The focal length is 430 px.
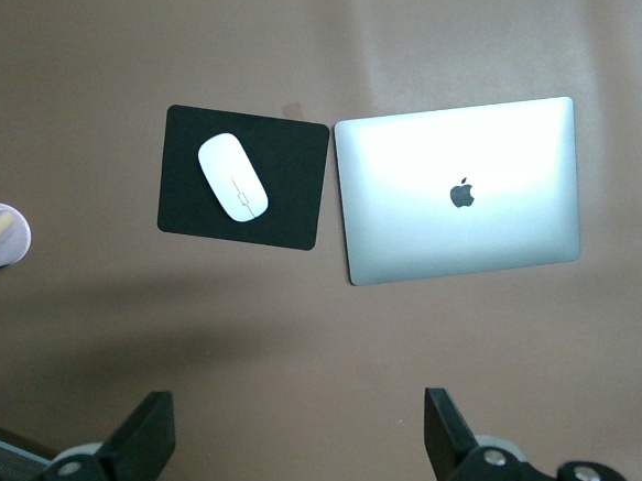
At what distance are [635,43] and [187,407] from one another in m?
0.75

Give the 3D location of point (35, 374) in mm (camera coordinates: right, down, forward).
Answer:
(-387, 182, 582)

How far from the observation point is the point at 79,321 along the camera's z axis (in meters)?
0.57

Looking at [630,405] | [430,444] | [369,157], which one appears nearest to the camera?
[430,444]

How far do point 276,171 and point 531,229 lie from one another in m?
0.34

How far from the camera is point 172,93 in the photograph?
0.53 metres

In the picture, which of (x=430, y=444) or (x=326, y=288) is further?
(x=326, y=288)

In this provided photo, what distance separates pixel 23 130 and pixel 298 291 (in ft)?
1.33

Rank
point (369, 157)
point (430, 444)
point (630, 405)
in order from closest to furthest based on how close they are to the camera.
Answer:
point (430, 444)
point (369, 157)
point (630, 405)

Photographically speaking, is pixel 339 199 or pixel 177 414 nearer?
pixel 339 199

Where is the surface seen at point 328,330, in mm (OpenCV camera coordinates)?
(10, 120, 570)

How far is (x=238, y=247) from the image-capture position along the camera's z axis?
0.56 metres

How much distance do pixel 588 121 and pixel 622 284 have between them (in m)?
0.22

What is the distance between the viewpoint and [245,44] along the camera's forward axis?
0.53 metres

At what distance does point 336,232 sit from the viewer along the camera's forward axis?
0.55m

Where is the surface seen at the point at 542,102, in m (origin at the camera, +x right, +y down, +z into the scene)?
(0.278, -0.173, 0.527)

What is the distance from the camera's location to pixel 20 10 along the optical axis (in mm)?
524

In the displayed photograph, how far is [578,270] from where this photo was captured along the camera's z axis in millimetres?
556

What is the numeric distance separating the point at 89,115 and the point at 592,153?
2.108 ft

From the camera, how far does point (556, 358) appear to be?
22.50 inches

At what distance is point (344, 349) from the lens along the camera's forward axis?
57.3 cm

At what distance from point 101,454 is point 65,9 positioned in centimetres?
58.9
